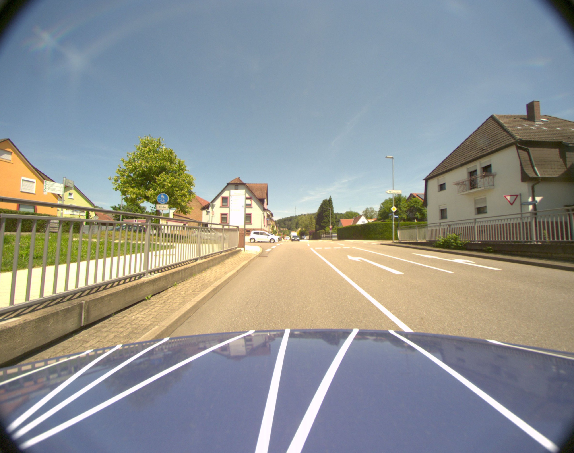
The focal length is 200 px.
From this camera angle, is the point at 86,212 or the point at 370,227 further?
the point at 86,212

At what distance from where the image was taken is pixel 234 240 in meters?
10.9

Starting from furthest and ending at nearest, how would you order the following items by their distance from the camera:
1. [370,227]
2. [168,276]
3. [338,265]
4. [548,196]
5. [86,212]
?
1. [86,212]
2. [370,227]
3. [548,196]
4. [338,265]
5. [168,276]

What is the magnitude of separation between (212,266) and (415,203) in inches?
1375

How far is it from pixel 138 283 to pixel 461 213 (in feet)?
75.7

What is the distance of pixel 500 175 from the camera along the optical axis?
48.1ft

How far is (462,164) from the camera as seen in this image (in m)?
17.3

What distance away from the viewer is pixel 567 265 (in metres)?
7.04

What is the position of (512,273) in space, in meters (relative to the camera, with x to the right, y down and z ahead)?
(7.45, 1.47, 6.68)

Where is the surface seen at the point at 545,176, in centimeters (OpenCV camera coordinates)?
(1653, -337, 1293)

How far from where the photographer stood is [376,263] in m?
9.23

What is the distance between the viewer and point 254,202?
33.8 m

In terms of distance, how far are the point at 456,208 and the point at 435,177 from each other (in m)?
4.10

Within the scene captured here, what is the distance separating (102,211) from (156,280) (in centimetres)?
7059

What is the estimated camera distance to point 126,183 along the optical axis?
14.8m

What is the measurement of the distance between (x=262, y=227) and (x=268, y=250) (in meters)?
18.2

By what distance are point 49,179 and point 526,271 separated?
136ft

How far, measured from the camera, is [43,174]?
77.8 feet

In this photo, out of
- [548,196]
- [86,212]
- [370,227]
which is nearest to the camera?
[548,196]

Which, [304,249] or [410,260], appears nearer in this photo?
[410,260]

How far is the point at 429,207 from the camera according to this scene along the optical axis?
21.6 m

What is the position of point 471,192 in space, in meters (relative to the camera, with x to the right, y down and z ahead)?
(14.65, -2.90, 16.12)

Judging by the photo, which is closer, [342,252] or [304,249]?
[342,252]
